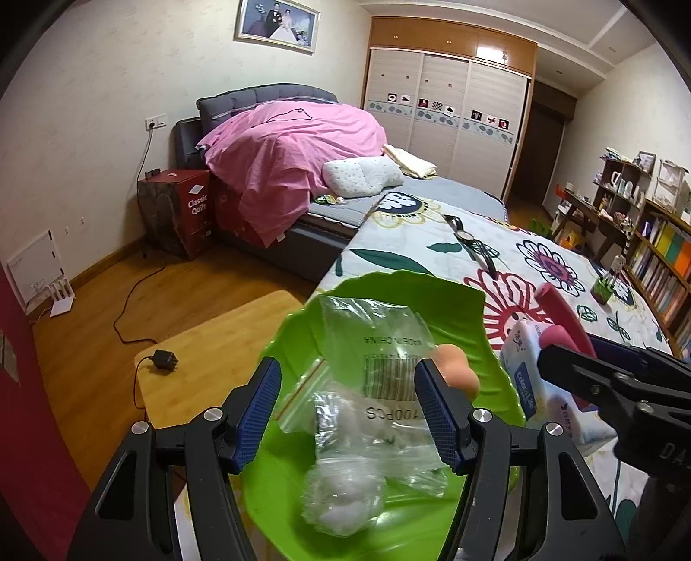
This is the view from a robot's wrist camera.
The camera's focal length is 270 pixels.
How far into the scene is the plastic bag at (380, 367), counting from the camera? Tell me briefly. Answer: About 0.5 ft.
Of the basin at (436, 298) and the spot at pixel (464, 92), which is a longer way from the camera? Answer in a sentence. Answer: The farther one is the spot at pixel (464, 92).
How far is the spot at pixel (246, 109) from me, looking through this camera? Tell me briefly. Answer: Close to 5.2 ft.
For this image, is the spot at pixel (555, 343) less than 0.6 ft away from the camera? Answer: Yes.
